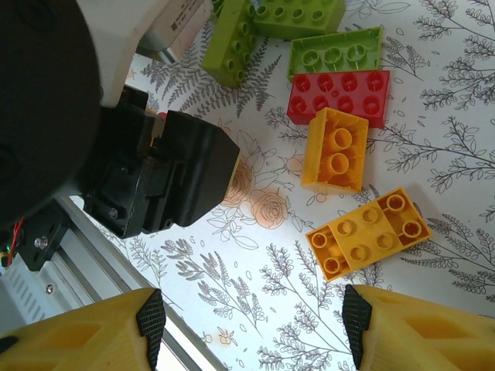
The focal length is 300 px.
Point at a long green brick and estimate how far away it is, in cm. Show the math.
Pixel: (354, 50)
Endpoints: (290, 60), (380, 47)
Size in the image = sqrt((380 - 290)^2 + (60 - 47)^2) = 91 px
True size ≈ 6.3 cm
Depth = focal length * true size / size in the image = 300 * 6.3 / 91 = 20.8 cm
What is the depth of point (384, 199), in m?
0.177
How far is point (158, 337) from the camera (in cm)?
8.9
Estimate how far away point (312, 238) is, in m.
0.183
